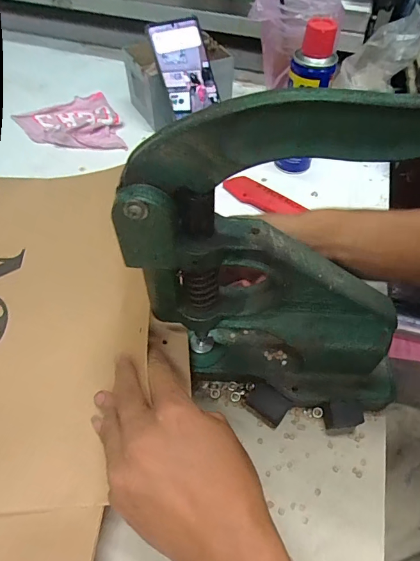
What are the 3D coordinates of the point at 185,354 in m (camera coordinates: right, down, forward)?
(-0.020, 0.061, 0.305)

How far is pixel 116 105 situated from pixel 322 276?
20.51 inches

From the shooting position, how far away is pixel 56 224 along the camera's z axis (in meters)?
0.377

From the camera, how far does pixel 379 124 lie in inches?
6.16

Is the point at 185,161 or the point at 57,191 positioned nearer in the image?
the point at 185,161

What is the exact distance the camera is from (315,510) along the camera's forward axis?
275mm

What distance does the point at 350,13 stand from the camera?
0.553 m

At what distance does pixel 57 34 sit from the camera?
0.739 m

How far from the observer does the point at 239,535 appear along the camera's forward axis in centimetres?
19.1

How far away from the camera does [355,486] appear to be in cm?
28.4

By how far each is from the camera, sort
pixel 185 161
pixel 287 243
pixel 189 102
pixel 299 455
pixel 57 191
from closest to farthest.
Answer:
1. pixel 185 161
2. pixel 287 243
3. pixel 299 455
4. pixel 57 191
5. pixel 189 102

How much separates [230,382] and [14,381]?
178mm

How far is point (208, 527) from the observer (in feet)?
0.628

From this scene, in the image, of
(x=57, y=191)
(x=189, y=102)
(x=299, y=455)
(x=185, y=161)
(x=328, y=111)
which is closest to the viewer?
(x=328, y=111)

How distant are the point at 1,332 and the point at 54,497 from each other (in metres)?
0.142

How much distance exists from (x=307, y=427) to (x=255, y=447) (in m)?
0.049

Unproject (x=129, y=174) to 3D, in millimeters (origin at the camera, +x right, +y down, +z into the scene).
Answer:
(-39, -51, 184)

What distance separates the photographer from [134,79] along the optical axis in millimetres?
578

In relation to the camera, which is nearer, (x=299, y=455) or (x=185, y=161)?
(x=185, y=161)

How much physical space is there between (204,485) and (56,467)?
128mm

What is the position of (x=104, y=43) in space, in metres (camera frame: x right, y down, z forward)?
(-0.205, -0.460, 0.745)

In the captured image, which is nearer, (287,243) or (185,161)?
(185,161)
